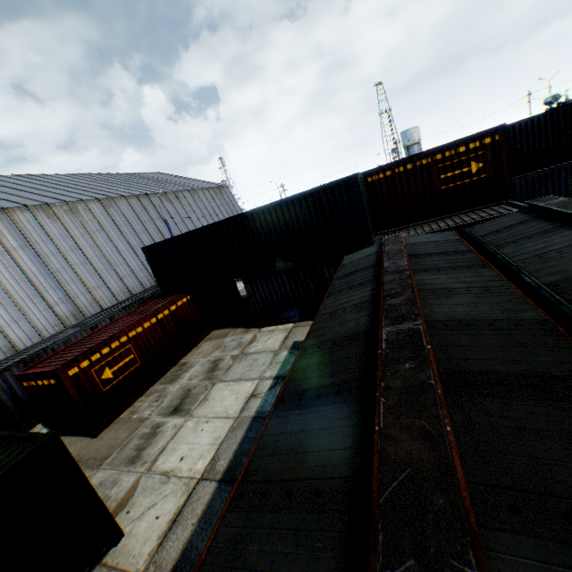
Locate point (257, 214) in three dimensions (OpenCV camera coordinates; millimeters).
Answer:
(-1305, -3294, 13258)

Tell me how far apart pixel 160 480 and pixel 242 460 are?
2369mm

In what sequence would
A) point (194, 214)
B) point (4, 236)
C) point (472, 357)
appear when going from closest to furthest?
point (472, 357) < point (4, 236) < point (194, 214)

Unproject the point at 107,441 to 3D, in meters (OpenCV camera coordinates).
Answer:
(-6.35, 5.52, 10.18)

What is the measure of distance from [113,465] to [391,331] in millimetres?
9847

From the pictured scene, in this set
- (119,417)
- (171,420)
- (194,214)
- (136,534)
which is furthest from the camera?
(194,214)

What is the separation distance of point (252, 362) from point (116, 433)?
5.50 meters

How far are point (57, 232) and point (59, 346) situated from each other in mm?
11743

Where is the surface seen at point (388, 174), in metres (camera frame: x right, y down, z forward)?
(4.74, -5.16, 13.25)

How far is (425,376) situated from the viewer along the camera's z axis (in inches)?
105

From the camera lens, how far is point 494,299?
4102mm

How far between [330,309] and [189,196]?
36.1 m

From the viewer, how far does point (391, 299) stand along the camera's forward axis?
176 inches

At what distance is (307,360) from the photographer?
4207mm

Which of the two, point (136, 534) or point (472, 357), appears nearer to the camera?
point (472, 357)

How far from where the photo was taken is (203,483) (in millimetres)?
7148

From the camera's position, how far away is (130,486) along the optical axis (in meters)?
7.82

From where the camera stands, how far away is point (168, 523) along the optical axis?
645cm

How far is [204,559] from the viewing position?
83.7 inches

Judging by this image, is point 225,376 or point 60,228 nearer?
point 225,376

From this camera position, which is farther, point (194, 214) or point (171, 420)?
point (194, 214)

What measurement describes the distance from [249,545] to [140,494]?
24.1 feet

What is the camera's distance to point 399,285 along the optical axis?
4914 millimetres
